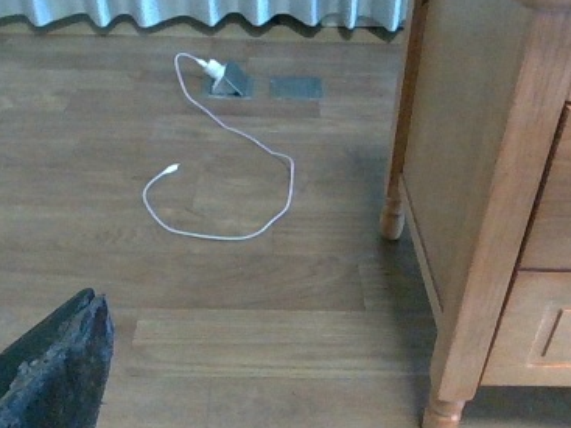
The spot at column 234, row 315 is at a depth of 856 mm.
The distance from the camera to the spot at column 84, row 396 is 91 mm.
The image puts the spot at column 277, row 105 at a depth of 1424 mm.
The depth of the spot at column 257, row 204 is 1082 mm.
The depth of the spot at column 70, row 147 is 1247 mm.
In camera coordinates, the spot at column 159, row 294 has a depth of 891 mm.
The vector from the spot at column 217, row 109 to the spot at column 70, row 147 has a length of 333 mm.
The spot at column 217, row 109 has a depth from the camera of 1404 mm.
